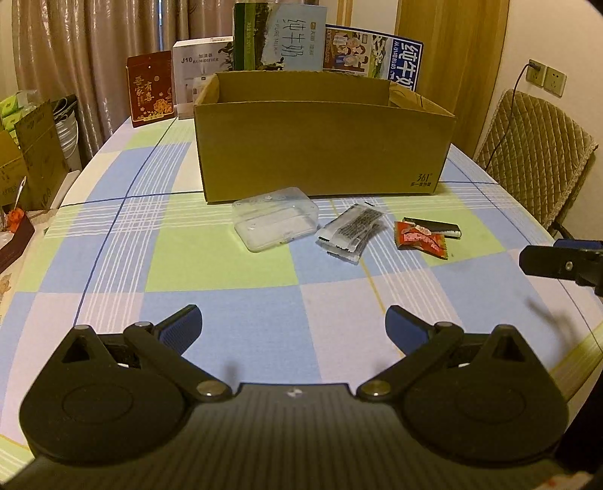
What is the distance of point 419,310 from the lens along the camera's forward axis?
9.47 inches

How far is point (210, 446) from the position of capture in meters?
0.041

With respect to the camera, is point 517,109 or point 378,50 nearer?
point 378,50

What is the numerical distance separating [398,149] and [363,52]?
436 mm

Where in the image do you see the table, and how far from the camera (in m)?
(113, 245), 0.280 m

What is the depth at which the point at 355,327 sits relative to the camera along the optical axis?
22.7cm

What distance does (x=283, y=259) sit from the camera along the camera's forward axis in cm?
28.5

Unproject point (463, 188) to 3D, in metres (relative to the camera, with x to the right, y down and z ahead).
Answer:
(0.301, -0.089, 0.427)

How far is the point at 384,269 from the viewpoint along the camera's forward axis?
0.921ft

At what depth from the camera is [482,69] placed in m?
0.726

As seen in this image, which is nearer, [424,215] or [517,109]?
[424,215]

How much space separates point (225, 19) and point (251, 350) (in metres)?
1.552

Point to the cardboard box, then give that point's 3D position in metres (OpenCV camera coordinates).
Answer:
(320, 150), at (0.031, -0.104, 0.321)

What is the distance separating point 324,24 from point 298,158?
42.8 cm

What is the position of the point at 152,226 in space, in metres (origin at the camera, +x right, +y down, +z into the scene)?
(-0.172, -0.014, 0.310)

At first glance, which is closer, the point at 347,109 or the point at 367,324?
the point at 367,324

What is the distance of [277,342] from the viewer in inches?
8.42

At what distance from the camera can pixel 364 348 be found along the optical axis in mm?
211

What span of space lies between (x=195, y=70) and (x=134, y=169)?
0.275 meters
